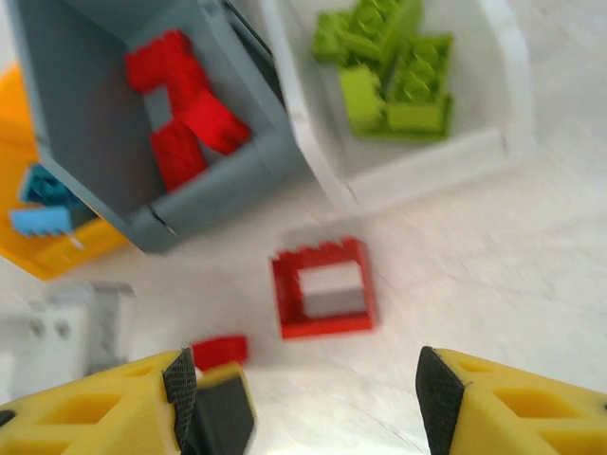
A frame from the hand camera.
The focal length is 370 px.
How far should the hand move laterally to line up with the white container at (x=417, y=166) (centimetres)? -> Right by 6.8 cm
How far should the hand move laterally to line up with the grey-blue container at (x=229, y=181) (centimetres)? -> Left by 4.9 cm
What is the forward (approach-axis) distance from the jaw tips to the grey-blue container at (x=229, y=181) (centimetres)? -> About 17.0 cm
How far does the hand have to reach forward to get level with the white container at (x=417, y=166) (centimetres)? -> About 14.6 cm
